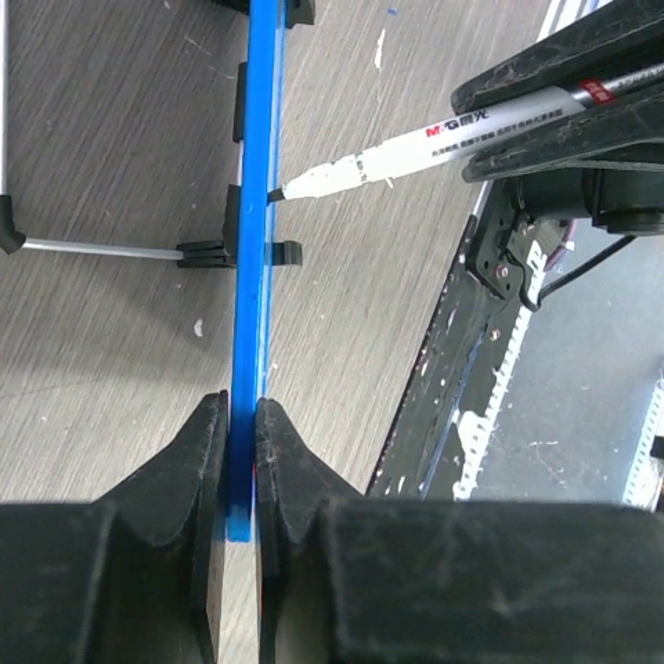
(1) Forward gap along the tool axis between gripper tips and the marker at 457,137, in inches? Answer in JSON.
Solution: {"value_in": 1.9}
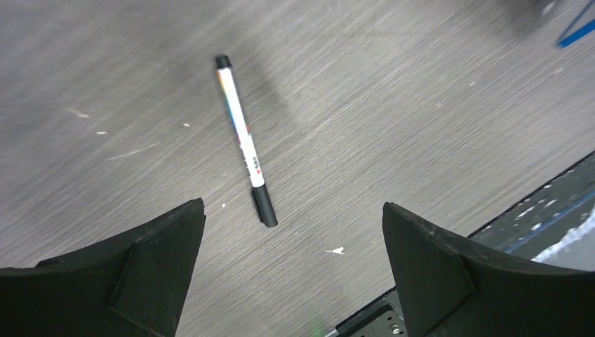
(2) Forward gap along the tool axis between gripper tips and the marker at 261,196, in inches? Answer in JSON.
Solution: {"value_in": 2.4}
